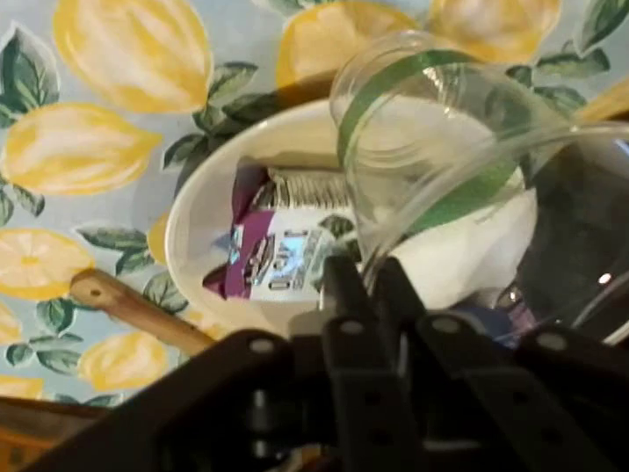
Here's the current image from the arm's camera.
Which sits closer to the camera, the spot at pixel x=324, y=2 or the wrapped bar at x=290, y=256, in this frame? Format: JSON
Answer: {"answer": "spot at pixel x=324, y=2"}
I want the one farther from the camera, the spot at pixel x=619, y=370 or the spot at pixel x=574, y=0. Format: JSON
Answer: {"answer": "spot at pixel x=574, y=0"}
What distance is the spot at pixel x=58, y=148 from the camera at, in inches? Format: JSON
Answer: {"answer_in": 13.5}
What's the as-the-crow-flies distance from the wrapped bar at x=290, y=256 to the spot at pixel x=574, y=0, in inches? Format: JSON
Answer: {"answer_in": 7.7}
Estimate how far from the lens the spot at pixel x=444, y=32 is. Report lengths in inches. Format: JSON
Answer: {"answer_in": 13.0}
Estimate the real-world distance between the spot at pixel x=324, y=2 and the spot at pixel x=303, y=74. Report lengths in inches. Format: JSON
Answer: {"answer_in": 1.5}
